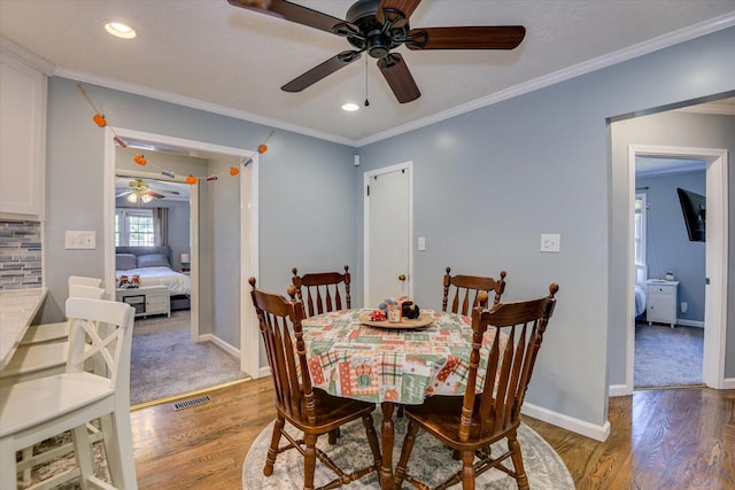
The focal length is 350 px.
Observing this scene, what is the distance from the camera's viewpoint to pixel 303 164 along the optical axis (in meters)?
3.51

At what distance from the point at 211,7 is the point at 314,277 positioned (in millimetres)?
1817

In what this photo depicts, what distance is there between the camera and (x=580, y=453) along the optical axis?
2.05 metres

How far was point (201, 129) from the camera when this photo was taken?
288 centimetres

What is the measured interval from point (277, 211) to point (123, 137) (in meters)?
1.29

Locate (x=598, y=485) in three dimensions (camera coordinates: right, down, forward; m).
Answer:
(1.19, 1.24, 1.78)

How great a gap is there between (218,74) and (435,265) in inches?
88.9

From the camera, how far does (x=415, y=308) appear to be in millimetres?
2070

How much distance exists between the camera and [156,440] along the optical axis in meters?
2.19

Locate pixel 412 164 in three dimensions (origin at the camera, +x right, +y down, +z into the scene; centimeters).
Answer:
(44, -77, 334)

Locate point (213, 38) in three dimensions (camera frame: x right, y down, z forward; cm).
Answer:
(-87, -116, 195)

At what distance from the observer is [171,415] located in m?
2.49

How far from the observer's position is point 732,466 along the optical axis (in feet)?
6.36

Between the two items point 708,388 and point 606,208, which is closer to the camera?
point 606,208

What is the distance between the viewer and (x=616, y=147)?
2885 mm

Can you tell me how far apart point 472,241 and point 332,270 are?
154 centimetres

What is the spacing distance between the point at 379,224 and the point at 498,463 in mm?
2465

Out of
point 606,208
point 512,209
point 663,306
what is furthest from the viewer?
point 663,306

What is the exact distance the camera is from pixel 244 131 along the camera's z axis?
312cm

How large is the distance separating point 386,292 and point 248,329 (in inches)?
55.3

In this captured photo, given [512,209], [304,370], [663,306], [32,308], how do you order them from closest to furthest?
[304,370] → [32,308] → [512,209] → [663,306]

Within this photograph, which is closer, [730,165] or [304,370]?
[304,370]

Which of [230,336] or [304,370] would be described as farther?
[230,336]
